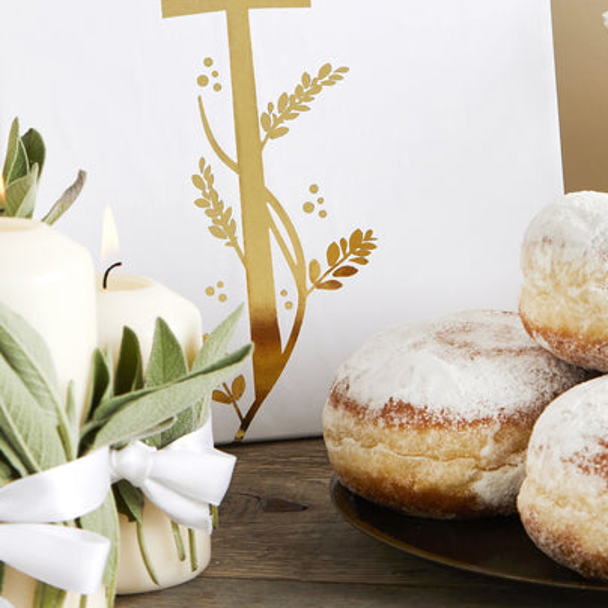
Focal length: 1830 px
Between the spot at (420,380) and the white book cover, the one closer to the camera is the spot at (420,380).
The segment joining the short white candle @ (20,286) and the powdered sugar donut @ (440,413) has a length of 7.2 inches.
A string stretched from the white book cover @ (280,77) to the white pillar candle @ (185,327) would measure 7.8 inches.
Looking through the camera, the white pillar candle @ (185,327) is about 25.6 inches away.
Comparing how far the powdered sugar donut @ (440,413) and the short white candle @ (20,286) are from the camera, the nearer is the short white candle.
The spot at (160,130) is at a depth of 31.6 inches.
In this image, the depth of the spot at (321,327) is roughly 32.2 inches.
